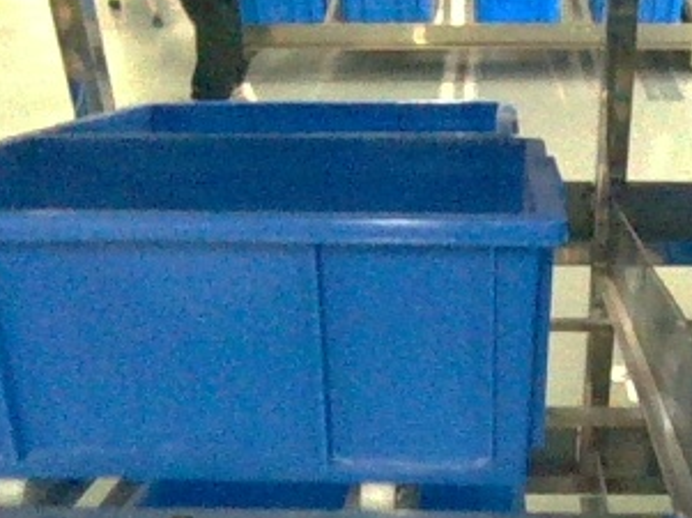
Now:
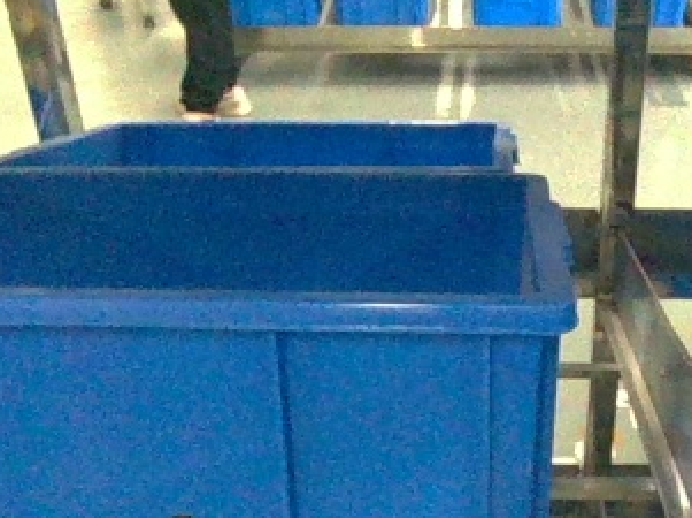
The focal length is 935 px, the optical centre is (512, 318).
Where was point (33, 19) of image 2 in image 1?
[70, 10]
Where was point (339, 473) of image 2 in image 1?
[366, 371]
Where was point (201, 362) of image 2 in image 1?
[251, 273]
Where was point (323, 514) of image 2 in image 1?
[351, 409]
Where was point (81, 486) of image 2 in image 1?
[146, 384]
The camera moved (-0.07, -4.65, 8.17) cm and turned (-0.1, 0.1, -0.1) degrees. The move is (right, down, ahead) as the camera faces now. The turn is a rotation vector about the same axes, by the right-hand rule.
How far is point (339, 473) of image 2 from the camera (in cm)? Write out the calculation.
In image 1: (366, 371)
Lens distortion: small
With the camera's turn undone = (366, 371) rotated by (0.1, -0.1, 0.1) degrees = (364, 369)
Parallax in y = 369 - 473 = -104 px
Pixels from centre = 369 - 318 = 51 px
Depth = (focal length · move down - pixels from centre · move ahead) / parallax = (935 · (-4.65) - 51 · 8.17) / (-104) = (-4347.75 - 416.67) / (-104) = -4764.42 / (-104) = 45.8 cm
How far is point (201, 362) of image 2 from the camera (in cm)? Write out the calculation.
In image 1: (251, 273)
Lens distortion: small
With the camera's turn undone = (251, 273) rotated by (0.1, -0.1, 0.1) degrees = (249, 271)
Parallax in y = 271 - 362 = -91 px
Pixels from centre = 271 - 318 = -47 px
Depth = (focal length · move down - pixels from centre · move ahead) / parallax = (935 · (-4.65) - (-47) · 8.17) / (-91) = (-4347.75 - (-383.99)) / (-91) = -3963.76 / (-91) = 43.6 cm
